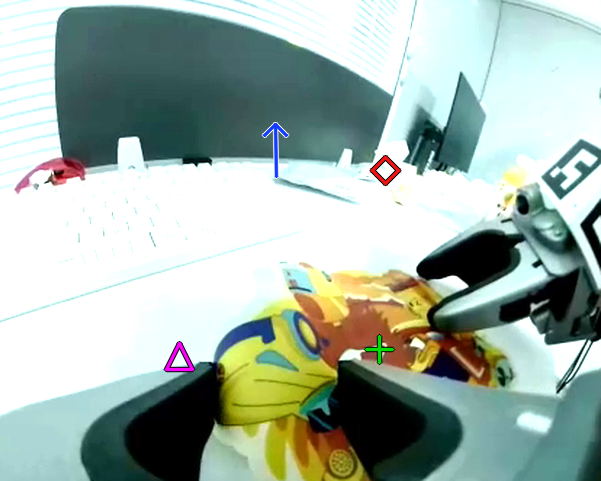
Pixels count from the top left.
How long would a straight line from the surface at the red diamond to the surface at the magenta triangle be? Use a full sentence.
The direct distance between the surface at the red diamond and the surface at the magenta triangle works out to 0.648 m.
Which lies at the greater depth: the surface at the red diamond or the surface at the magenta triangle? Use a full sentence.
In terms of distance to the camera, between the surface at the red diamond and the surface at the magenta triangle the larger belongs to the surface at the red diamond.
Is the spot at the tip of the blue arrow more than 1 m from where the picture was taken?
No
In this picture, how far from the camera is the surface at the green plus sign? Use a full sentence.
The camera is separated from the surface at the green plus sign by 0.138 m.
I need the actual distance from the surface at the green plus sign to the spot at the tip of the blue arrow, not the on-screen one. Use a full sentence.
The spot at the tip of the blue arrow lies at a distance from the surface at the green plus sign of about 0.448 m.
